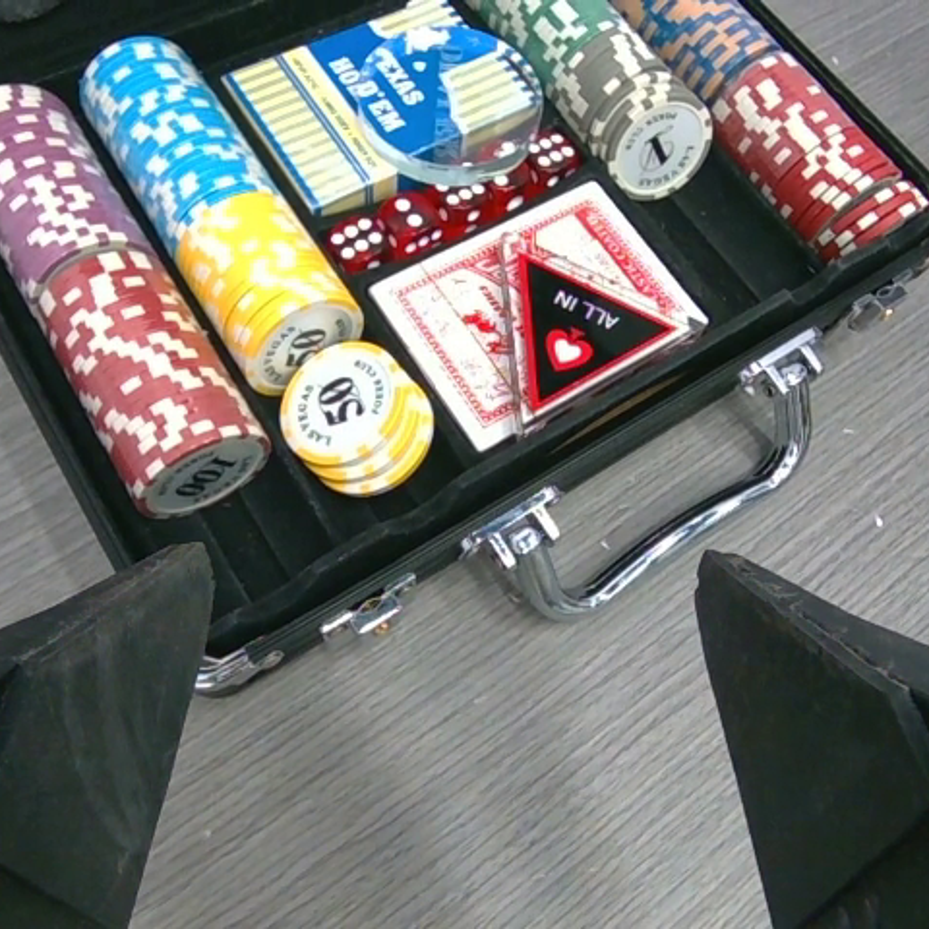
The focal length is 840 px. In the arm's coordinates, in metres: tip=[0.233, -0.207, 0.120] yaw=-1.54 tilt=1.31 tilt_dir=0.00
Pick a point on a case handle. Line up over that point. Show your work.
Case handle: at (519, 533)
Where the gripper would land: (420, 681)
Gap right in the picture ≈ 0.025 m
Gap up in the picture ≈ 0.035 m
Picture right, in the arm's axes = (cos(yaw), sin(yaw)) = (cos(-1.54), sin(-1.54)) = (0.031, -1.000)
Picture up, in the arm's axes = (-sin(yaw), cos(yaw)) = (1.000, 0.031)
Move = gap right * picture right + gap up * picture up = 0.025 * (0.031, -1.000) + 0.035 * (1.000, 0.031) = (0.036, -0.024) m
Goal = tip + move = (0.233, -0.207) + (0.036, -0.024) = (0.269, -0.231) m
Length of the move = sqrt(0.036^2 + (-0.024)^2) = 0.043 m
Lined up already (within 0.02 m)? 0.043 >= 0.02, so no
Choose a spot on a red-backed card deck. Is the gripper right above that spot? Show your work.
Red-backed card deck: at (440, 300)
Where the gripper would land: (420, 681)
Gap right in the picture ≈ 0.002 m
Gap up in the picture ≈ 0.112 m
Picture right, in the arm's axes = (cos(yaw), sin(yaw)) = (cos(-1.54), sin(-1.54)) = (0.031, -1.000)
Picture up, in the arm's axes = (-sin(yaw), cos(yaw)) = (1.000, 0.031)
Move = gap right * picture right + gap up * picture up = 0.002 * (0.031, -1.000) + 0.112 * (1.000, 0.031) = (0.112, 0.001) m
Goal = tip + move = (0.233, -0.207) + (0.112, 0.001) = (0.345, -0.206) m
Length of the move = sqrt(0.112^2 + 0.001^2) = 0.112 m
Lined up (within 0.02 m)? 0.112 >= 0.02, so no
